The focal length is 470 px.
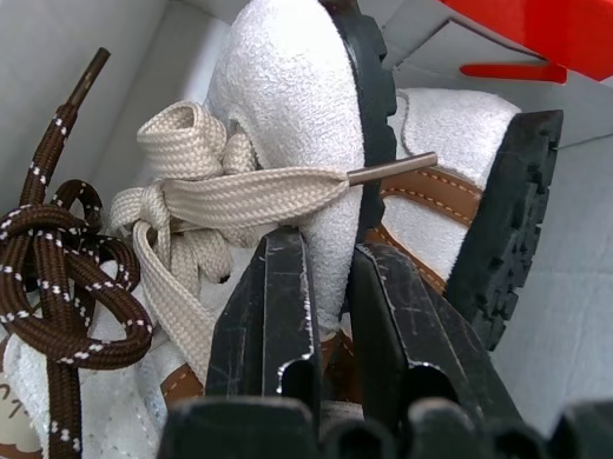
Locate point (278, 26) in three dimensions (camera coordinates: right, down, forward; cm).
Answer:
(-0.5, -4.1, 9.2)

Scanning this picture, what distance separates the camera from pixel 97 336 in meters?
0.11

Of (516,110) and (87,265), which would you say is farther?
(516,110)

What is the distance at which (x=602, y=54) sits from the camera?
0.11 m

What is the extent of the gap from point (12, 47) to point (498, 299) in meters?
0.12

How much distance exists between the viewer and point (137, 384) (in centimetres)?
10.3

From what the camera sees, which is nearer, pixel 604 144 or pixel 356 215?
pixel 356 215

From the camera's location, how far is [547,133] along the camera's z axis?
121 millimetres

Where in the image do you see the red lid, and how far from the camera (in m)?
[508,4], 0.108 m

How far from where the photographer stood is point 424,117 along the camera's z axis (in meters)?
0.12

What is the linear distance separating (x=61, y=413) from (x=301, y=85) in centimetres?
8.0

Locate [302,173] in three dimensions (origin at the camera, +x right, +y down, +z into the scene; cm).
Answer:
(-0.1, -1.1, 8.7)

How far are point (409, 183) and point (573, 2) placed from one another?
52mm

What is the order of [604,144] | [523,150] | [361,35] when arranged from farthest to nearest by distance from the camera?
[604,144], [523,150], [361,35]

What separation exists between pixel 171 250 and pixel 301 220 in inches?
1.43

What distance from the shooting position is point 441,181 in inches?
4.39

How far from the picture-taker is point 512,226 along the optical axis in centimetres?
11.1

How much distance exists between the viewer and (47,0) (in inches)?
3.60
